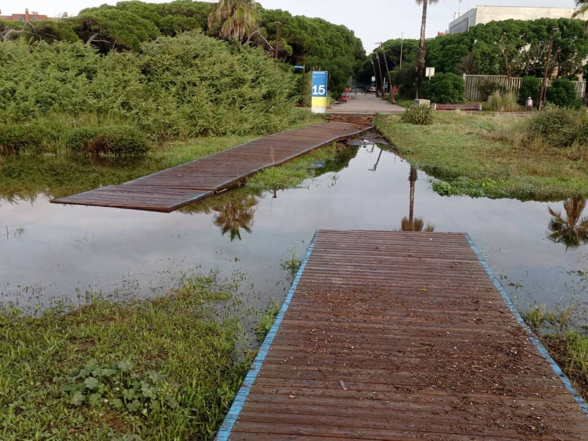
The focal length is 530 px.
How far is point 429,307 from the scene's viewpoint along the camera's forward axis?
5.28 metres

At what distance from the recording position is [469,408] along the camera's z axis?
3.57 m

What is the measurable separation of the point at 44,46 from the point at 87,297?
17.4 meters

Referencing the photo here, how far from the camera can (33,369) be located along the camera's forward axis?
4.34 metres

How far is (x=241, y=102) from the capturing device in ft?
67.0

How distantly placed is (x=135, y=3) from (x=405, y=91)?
22685 millimetres

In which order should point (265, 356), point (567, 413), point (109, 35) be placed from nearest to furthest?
point (567, 413), point (265, 356), point (109, 35)

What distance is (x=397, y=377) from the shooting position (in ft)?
13.1

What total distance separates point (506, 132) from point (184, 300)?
15988mm

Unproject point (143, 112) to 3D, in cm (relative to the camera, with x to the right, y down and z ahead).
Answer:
(-507, -364, 1794)

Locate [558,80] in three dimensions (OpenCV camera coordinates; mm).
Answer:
(17249, -9120, 33701)

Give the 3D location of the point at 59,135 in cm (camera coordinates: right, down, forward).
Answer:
(-681, -248, 1550)

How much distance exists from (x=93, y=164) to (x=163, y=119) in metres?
4.20

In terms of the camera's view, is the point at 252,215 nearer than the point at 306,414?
No

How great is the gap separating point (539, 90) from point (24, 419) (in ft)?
119

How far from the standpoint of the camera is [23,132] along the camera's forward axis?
49.8 feet

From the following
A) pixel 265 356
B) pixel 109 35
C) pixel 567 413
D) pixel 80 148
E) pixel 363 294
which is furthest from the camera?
pixel 109 35

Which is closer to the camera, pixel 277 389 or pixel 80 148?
pixel 277 389

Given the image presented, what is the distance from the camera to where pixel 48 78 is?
707 inches

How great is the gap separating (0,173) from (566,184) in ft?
43.4

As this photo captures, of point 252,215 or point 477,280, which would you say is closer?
point 477,280

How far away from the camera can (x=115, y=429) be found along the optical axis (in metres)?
3.67

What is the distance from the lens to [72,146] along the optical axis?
600 inches
